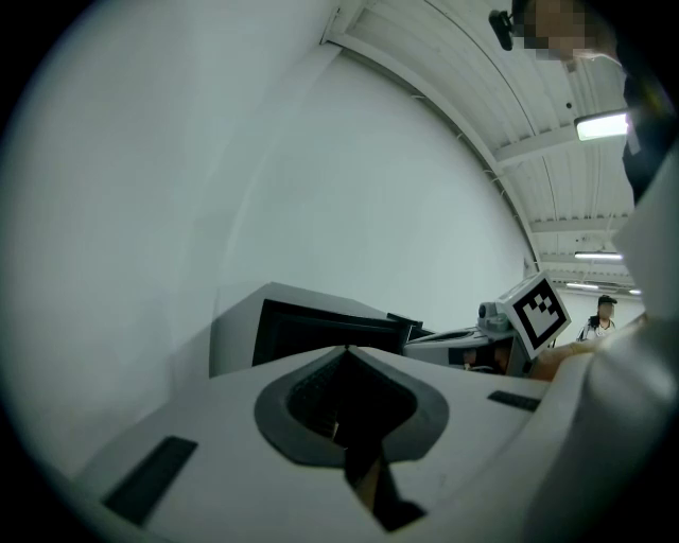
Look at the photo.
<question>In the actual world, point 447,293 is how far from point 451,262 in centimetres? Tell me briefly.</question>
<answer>Roughly 22.5 centimeters in a straight line.</answer>
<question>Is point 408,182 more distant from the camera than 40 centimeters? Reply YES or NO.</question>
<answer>YES.</answer>
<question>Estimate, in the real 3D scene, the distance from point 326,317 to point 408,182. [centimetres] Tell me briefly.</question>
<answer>Close to 92.2 centimeters.</answer>
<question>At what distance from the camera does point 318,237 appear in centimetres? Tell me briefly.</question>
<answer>About 66.3 centimeters from the camera.</answer>
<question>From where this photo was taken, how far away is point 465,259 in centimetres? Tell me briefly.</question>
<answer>Depth: 111.8 centimeters.</answer>
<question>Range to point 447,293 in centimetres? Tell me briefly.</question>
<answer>Depth: 103.0 centimeters.</answer>
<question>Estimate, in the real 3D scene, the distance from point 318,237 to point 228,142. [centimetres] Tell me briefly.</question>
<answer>~53.7 centimeters</answer>
